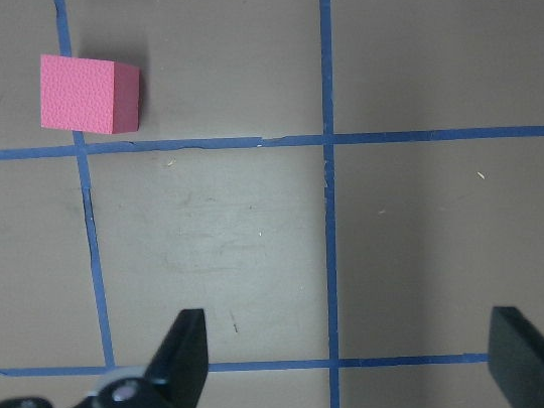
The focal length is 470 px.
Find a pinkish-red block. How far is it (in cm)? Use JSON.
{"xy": [87, 94], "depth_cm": 38.4}
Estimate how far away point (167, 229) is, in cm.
47.2
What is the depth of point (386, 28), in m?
0.430
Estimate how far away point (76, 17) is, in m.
0.428
